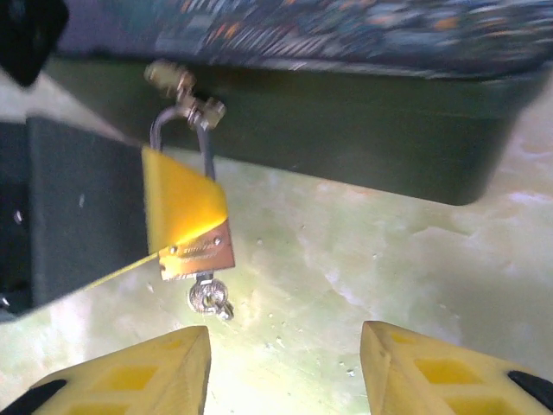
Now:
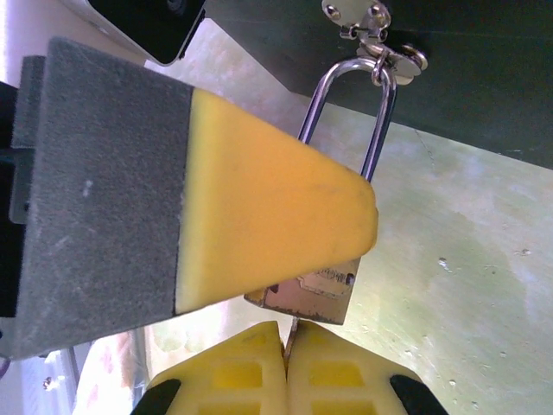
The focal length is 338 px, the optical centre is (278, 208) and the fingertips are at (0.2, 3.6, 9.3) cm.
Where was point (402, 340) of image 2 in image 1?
[239, 298]
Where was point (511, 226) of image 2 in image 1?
[295, 212]
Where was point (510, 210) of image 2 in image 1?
[294, 203]
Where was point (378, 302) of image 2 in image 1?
[222, 277]
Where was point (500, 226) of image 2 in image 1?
[289, 214]
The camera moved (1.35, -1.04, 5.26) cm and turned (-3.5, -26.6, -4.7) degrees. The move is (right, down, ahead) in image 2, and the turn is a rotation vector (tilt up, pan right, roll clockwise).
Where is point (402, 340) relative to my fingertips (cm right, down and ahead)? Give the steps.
In image 1: (239, 298)
Lens distortion: small
With the camera's turn undone = (239, 298) rotated by (3.5, 26.6, 4.7) degrees = (393, 283)
Parallax in y = 283 - 340 = -57 px
Pixels from centre = 283 - 208 = 75 px
Depth = (focal length * move down - pixels from centre * move ahead) / parallax = (338 * (-1.04) - 75 * 5.26) / (-57) = (-351.52 - 394.5) / (-57) = -746.02 / (-57) = 13.1 cm
Right of the camera = (x - centre x) * depth / focal length = (402 - 278) * 13.1 / 338 = 4.8 cm
Down from the camera = (y - centre y) * depth / focal length = (340 - 208) * 13.1 / 338 = 5.1 cm
From the fingertips = (right, down, depth) - fingertips = (4.8, 5.1, 13.1) - (0.2, 3.6, 9.3) = (4.6, 1.5, 3.8) cm
Between the fingers? no
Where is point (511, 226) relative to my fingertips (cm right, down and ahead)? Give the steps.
In image 1: (295, 212)
Lens distortion: too large to triangulate
Depth by eye ~ 11.7 cm
Right of the camera = (x - centre x) * depth / focal length = (511 - 278) * 11.7 / 338 = 8.1 cm
Down from the camera = (y - centre y) * depth / focal length = (226 - 208) * 11.7 / 338 = 0.6 cm
From the fingertips = (right, down, depth) - fingertips = (8.1, 0.6, 11.7) - (0.2, 3.6, 9.3) = (7.9, -3.0, 2.4) cm
Between the fingers? no
